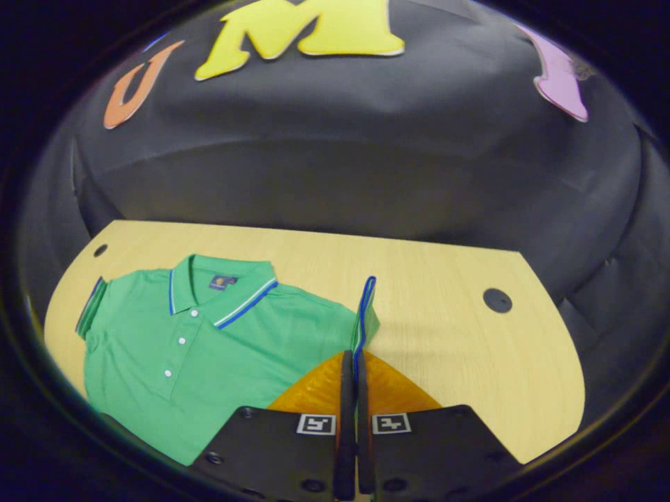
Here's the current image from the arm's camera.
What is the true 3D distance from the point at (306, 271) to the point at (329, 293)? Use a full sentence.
As the crow flies, the point at (306, 271) to the point at (329, 293) is 0.056 m.

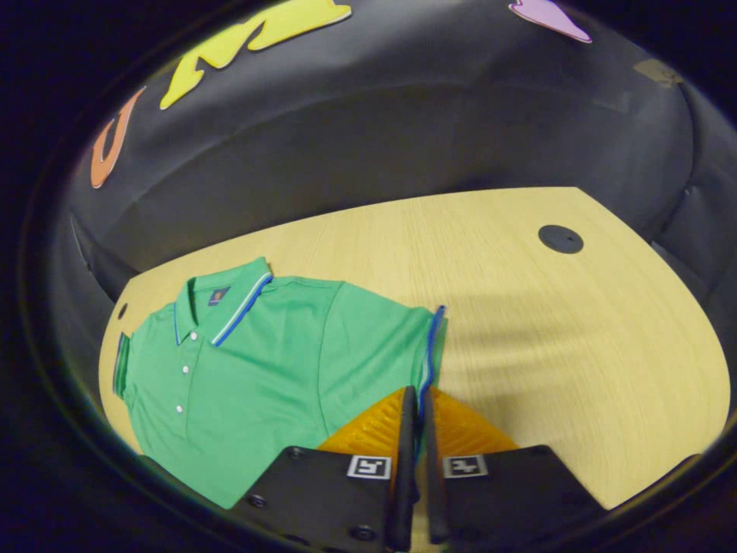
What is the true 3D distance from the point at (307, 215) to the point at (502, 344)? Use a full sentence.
As the crow flies, the point at (307, 215) to the point at (502, 344) is 0.343 m.

